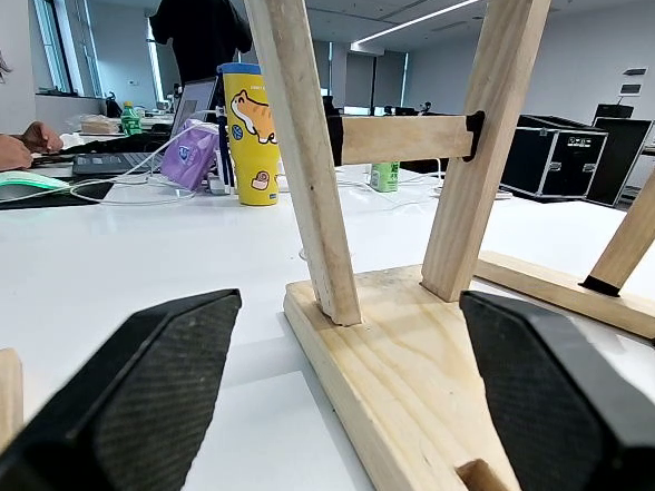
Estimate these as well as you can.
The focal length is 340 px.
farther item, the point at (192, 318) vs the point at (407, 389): The point at (407, 389).
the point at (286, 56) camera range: 15.7 cm.
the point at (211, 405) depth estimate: 8.0 cm.
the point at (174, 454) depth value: 6.5 cm.
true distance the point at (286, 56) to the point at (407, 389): 16.1 cm.
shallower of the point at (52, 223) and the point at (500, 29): The point at (500, 29).
